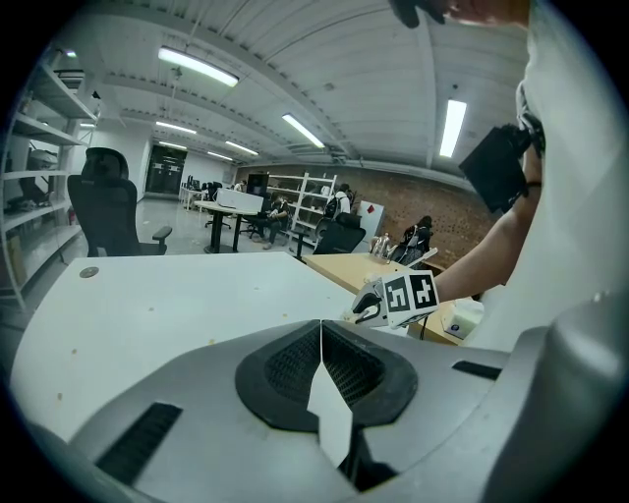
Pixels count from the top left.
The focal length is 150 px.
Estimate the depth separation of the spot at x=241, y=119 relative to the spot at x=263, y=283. About 7.4ft.
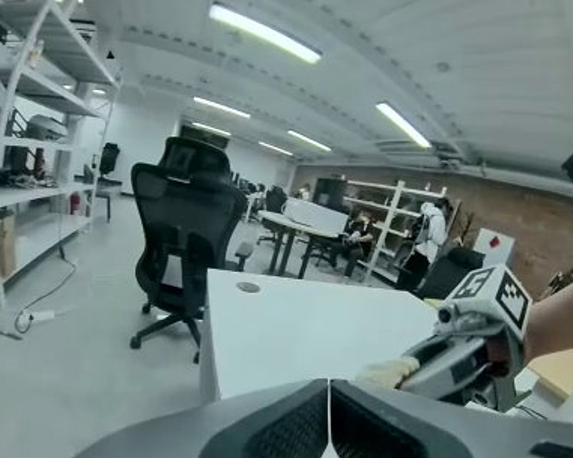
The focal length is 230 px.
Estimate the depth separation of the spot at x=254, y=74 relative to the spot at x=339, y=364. About 10.8ft.
